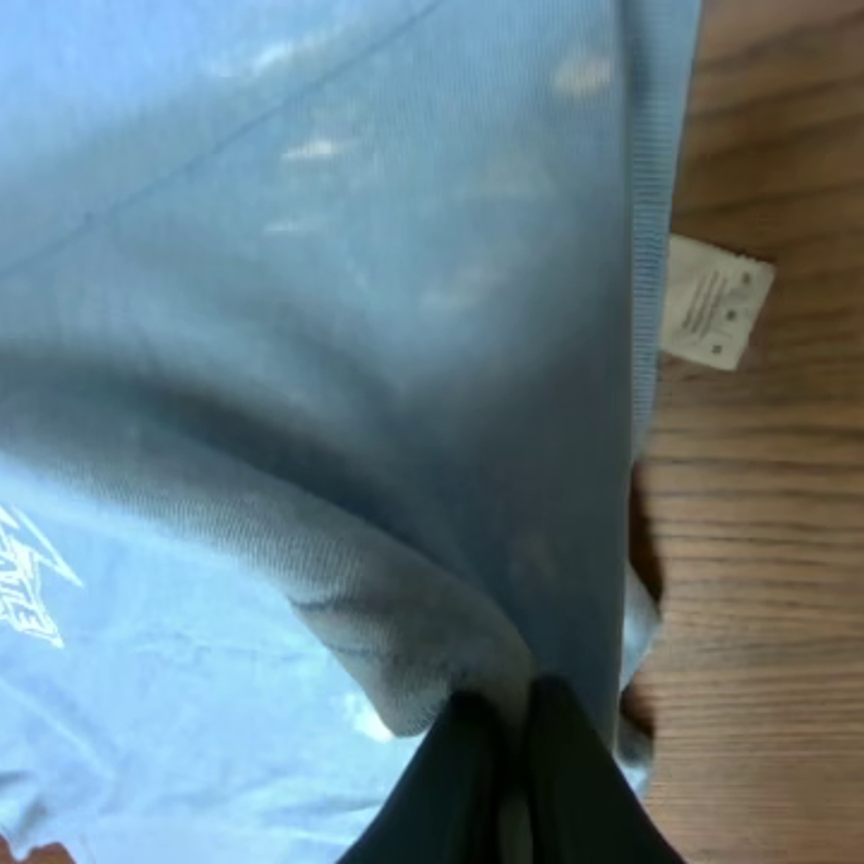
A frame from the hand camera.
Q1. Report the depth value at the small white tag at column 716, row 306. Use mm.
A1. About 176 mm.

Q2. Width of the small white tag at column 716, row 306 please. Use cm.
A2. About 2.1 cm.

